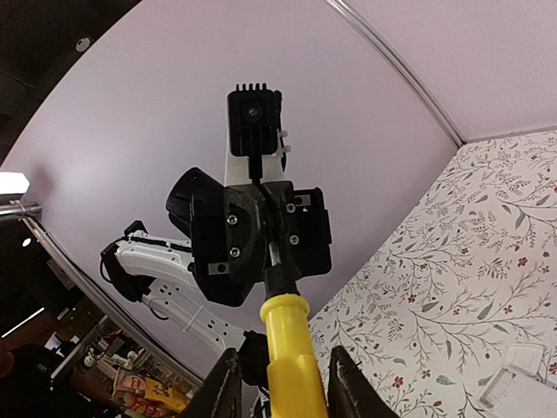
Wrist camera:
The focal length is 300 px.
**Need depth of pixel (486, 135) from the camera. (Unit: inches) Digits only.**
26.0

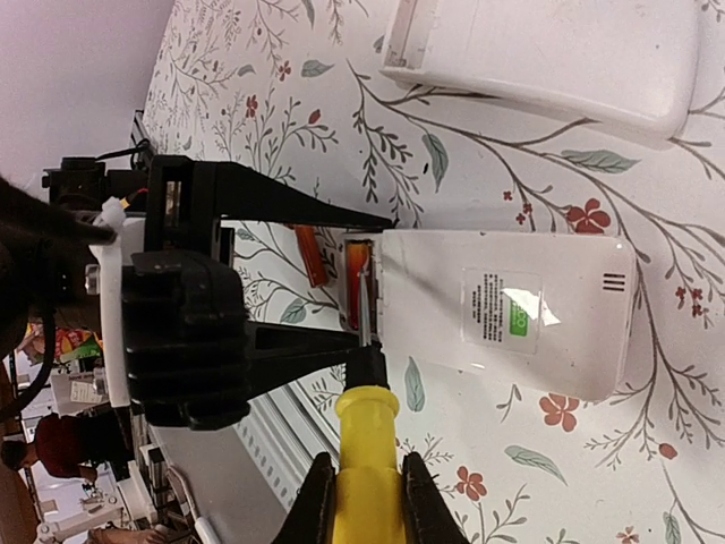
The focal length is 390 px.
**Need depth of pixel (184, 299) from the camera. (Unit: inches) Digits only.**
2.6

